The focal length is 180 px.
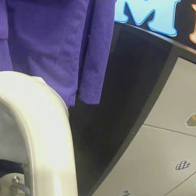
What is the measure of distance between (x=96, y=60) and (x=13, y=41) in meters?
0.119

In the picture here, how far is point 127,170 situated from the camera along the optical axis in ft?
1.219

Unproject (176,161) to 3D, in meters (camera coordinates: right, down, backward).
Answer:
(0.189, 0.149, -0.371)

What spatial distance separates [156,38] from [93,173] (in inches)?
14.90

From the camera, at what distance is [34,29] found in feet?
0.647

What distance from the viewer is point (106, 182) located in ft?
1.290

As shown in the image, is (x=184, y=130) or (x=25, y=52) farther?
(x=184, y=130)

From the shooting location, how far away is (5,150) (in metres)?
0.259

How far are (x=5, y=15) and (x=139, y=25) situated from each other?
72.8 cm

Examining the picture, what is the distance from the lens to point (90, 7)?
0.758 ft

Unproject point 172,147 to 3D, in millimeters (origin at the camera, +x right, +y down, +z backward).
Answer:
(158, 105, -344)

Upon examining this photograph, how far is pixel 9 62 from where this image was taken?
0.191 meters

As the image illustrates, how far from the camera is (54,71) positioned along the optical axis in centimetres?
22.1

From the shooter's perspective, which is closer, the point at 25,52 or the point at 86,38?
the point at 25,52

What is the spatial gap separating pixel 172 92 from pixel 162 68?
0.048m

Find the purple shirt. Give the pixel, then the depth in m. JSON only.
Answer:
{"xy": [4, 14], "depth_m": 0.170}

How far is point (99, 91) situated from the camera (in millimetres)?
291
